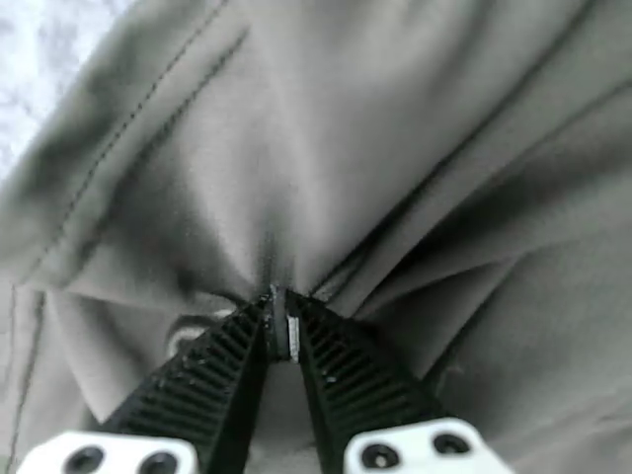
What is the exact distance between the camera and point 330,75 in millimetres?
97

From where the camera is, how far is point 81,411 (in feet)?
0.504

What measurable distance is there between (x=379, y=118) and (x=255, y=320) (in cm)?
5.9

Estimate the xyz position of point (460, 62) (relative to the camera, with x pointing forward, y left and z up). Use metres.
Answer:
(0.096, -0.033, 0.036)

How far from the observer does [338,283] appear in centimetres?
12.3

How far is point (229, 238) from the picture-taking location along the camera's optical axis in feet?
0.392

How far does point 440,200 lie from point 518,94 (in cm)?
2.9

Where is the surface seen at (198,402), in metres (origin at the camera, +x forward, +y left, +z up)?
(0.087, 0.020, -0.033)

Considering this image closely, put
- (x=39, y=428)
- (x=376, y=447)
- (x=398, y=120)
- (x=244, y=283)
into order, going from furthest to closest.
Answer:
(x=39, y=428), (x=244, y=283), (x=398, y=120), (x=376, y=447)

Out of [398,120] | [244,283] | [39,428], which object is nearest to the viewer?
[398,120]

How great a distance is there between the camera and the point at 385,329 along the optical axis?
125 mm

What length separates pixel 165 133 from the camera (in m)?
0.109

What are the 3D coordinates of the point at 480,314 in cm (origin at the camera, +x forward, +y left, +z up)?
(12.2, -4.8, -2.2)

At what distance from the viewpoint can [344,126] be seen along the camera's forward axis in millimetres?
102

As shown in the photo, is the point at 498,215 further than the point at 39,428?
No

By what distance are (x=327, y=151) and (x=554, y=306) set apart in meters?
0.073

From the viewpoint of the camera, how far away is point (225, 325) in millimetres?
110

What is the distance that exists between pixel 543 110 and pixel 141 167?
0.096 meters

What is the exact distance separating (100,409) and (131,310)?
38 mm

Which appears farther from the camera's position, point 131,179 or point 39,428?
point 39,428

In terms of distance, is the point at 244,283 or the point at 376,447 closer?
the point at 376,447

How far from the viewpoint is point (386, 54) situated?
94 mm

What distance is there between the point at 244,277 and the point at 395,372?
49 millimetres
